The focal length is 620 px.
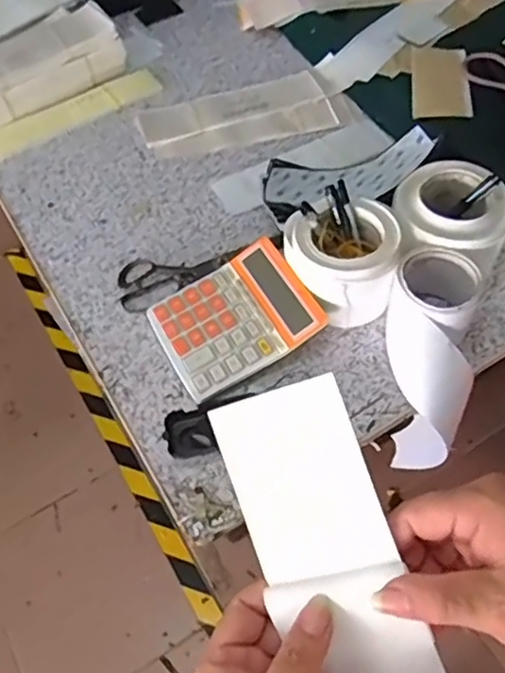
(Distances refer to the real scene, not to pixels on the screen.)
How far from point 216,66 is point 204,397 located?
616 millimetres

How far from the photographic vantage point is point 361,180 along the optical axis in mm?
820

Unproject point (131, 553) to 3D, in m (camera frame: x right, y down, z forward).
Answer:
(-0.253, 0.453, 1.299)

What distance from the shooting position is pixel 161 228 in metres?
0.829

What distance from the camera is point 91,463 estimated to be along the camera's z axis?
1.385 meters

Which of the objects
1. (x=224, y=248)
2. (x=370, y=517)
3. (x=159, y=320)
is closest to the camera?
(x=370, y=517)

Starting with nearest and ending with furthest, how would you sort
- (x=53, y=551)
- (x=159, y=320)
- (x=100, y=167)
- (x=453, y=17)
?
1. (x=159, y=320)
2. (x=100, y=167)
3. (x=453, y=17)
4. (x=53, y=551)

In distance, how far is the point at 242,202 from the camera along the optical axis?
850 mm

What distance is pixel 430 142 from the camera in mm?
812

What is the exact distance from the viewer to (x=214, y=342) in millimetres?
706

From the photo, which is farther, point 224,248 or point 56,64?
point 56,64

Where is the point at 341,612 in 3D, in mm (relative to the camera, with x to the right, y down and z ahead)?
(47, 147, 336)

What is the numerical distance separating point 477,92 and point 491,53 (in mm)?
88

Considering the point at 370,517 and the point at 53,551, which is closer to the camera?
the point at 370,517

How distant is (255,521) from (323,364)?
0.371 m

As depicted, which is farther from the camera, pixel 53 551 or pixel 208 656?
pixel 53 551

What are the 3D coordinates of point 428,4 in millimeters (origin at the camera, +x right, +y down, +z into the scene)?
(281, -532, 994)

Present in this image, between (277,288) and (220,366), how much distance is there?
114 millimetres

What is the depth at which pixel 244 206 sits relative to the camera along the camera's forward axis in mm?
844

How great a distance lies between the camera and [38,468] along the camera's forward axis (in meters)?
1.384

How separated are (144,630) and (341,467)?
1.069m

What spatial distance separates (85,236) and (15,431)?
0.777 m

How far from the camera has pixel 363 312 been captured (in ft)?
2.385
